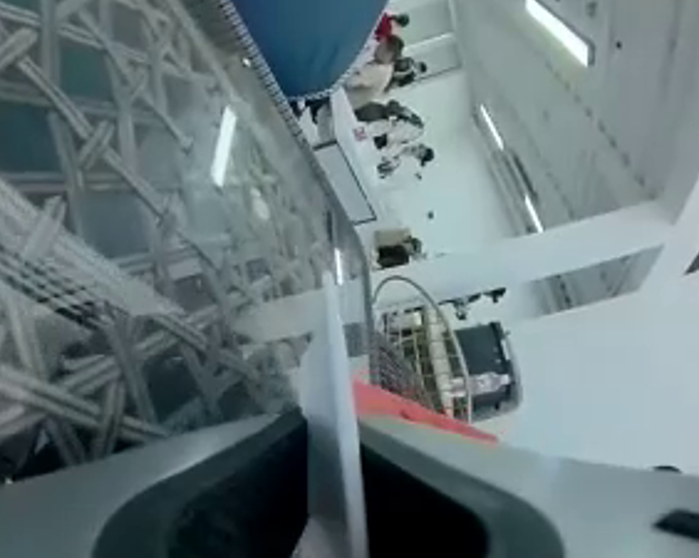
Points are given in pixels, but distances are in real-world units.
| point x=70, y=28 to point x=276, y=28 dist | 40.5 cm. |
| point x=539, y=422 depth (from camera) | 263.2 cm. |
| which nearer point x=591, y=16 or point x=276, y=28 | Point x=276, y=28. |
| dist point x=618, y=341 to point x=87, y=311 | 347.7 cm. |
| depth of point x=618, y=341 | 271.5 cm. |
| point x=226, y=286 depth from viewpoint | 17.3 cm. |
